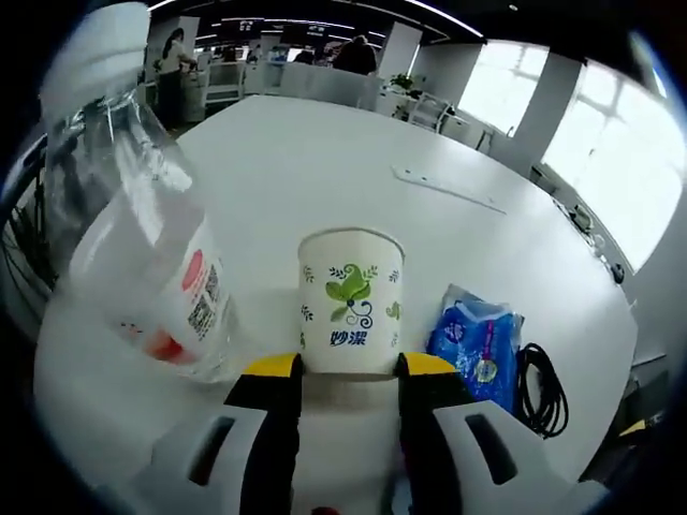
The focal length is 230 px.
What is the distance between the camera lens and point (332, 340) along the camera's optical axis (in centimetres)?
8.8

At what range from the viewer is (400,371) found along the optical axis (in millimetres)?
90

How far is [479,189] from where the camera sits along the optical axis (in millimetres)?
468

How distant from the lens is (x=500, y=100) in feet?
7.676

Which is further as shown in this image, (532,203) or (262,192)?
(532,203)

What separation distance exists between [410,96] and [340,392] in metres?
3.671

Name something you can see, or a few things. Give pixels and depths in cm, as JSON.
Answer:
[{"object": "counter", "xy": [322, 172], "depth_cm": 31.6}]

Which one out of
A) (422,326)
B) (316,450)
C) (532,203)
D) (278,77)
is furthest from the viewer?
(278,77)

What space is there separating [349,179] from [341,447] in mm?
316

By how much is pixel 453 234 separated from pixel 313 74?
0.890 m

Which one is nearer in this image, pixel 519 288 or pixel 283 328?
pixel 283 328

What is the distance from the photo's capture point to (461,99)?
3.178 m

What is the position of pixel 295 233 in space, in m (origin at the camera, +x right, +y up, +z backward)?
(-0.053, 0.022, -0.218)

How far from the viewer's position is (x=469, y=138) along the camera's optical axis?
3.026 metres

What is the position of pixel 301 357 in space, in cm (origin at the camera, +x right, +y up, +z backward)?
(-2.4, -5.0, -10.2)

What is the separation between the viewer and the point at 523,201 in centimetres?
57.7

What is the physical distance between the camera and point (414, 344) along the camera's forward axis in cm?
16.7

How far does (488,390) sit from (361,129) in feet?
1.991
